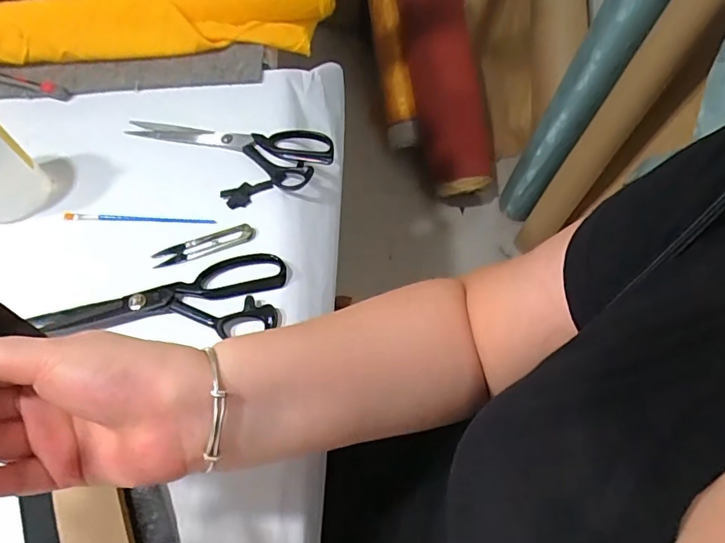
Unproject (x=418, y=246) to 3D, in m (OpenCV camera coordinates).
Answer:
(0.144, -0.065, 1.282)

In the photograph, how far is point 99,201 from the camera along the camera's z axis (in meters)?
0.53

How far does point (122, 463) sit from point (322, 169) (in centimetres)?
39.6

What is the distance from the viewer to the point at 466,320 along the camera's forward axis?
1.167 ft

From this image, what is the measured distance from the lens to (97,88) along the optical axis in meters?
0.63

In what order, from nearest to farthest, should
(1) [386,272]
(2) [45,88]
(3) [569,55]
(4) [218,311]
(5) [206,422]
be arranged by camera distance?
(5) [206,422]
(4) [218,311]
(2) [45,88]
(1) [386,272]
(3) [569,55]

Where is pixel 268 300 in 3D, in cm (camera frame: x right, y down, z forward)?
(-8.9, 2.8, 47.1)

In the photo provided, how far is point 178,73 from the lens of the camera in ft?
1.99

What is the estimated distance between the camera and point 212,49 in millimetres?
634

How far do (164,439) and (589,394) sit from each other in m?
0.20

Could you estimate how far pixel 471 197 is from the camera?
136.6 centimetres

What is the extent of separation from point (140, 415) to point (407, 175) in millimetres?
1113

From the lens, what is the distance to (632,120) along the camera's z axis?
0.91 meters

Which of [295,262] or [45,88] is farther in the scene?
[45,88]

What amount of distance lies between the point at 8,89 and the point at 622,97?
926 millimetres

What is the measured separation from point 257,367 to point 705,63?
0.91 meters

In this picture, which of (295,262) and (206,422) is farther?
(295,262)

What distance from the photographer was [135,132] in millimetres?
581

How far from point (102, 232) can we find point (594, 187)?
0.92 meters

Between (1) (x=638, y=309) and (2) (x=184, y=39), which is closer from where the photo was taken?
(1) (x=638, y=309)

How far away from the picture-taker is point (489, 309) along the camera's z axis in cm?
34.7

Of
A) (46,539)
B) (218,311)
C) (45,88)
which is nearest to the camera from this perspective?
(46,539)

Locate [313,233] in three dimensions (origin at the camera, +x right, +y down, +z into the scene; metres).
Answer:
(-0.052, -0.040, 0.533)
